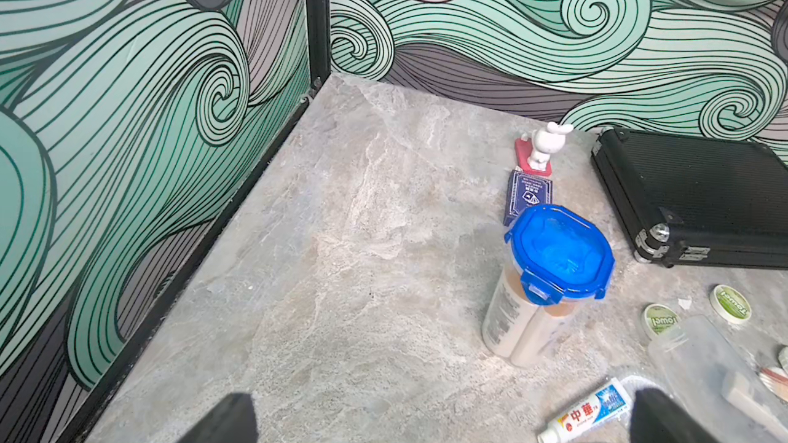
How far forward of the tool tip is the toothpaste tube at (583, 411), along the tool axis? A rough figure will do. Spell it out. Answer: eighteen centimetres
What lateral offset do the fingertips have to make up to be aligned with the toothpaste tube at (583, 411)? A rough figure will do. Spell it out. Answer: right thirteen centimetres
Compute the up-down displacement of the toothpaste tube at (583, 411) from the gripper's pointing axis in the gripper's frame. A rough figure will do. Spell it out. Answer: down twenty-seven centimetres
